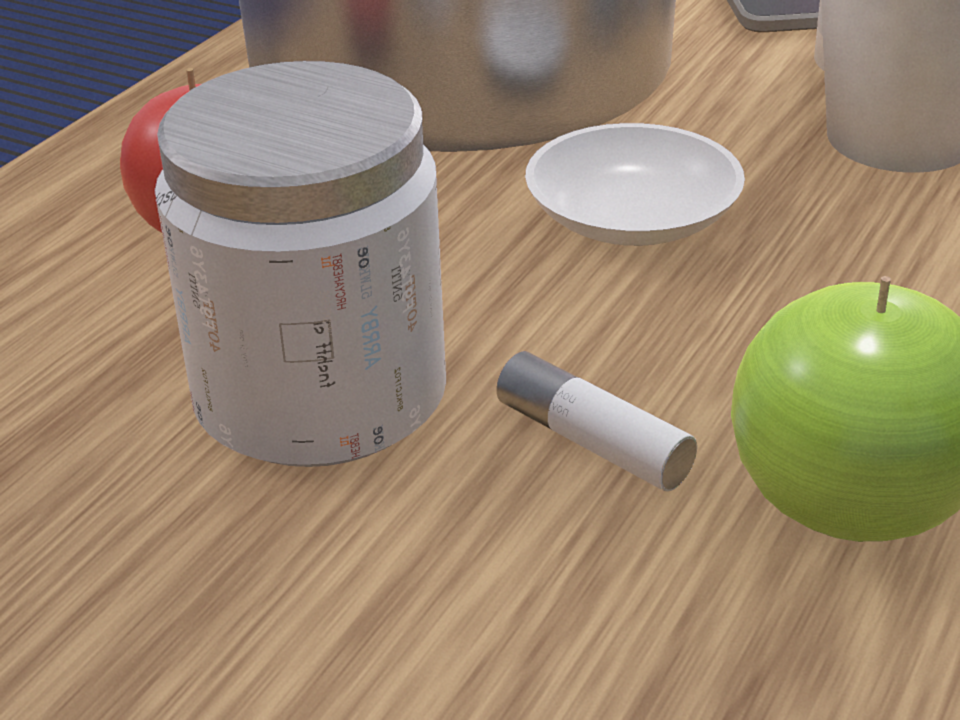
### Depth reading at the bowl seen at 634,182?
23.3 inches.

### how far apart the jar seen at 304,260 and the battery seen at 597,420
4.0 inches.

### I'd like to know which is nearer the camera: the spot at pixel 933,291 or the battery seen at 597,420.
The battery seen at 597,420.

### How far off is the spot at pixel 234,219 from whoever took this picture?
16.2 inches.

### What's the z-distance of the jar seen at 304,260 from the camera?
16.3 inches.

